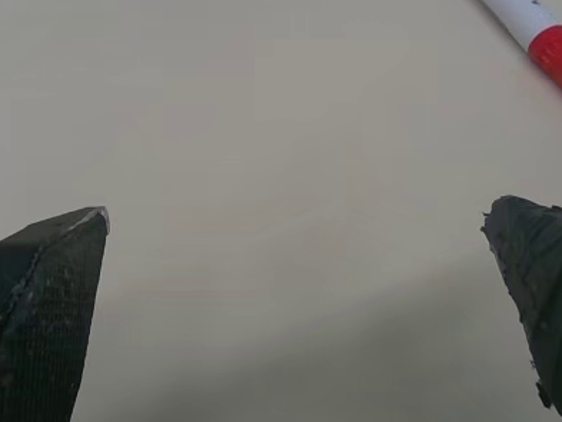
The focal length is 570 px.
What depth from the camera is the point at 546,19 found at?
7.71 inches

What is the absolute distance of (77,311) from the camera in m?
0.084

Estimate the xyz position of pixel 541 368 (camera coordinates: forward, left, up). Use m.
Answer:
(0.088, -0.039, -0.024)

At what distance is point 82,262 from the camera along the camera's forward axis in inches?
3.41

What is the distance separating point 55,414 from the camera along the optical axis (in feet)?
0.245

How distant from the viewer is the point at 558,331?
8.3 centimetres

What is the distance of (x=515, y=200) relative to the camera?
0.099m

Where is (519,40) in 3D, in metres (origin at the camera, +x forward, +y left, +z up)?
(0.201, -0.085, 0.061)

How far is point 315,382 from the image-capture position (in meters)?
0.120

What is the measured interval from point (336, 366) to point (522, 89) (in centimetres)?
12.8

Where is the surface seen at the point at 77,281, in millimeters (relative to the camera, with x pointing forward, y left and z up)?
(84, 31, -11)

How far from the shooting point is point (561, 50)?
188 millimetres

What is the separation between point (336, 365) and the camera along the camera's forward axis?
4.81 inches
